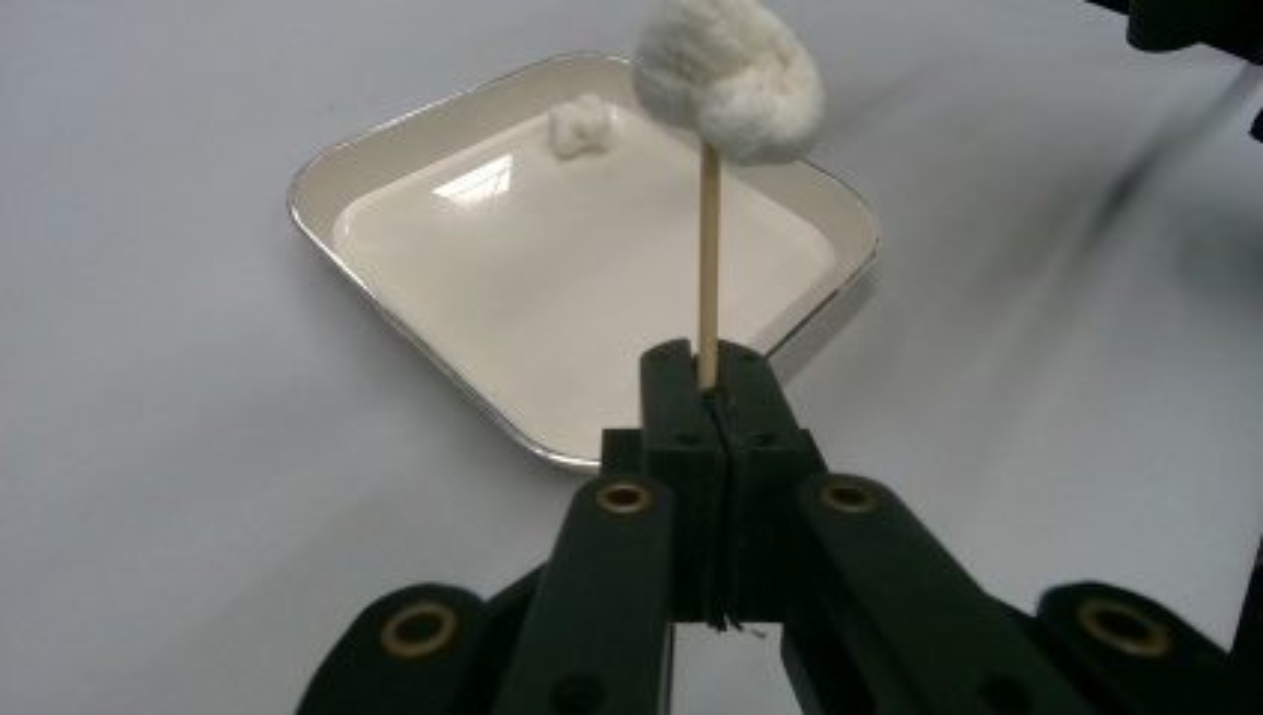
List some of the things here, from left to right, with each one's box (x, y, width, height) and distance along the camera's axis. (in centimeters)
- white metal tray: [289, 54, 587, 417]; 20.7 cm
- white cotton ball: [548, 92, 66, 66]; 24.0 cm

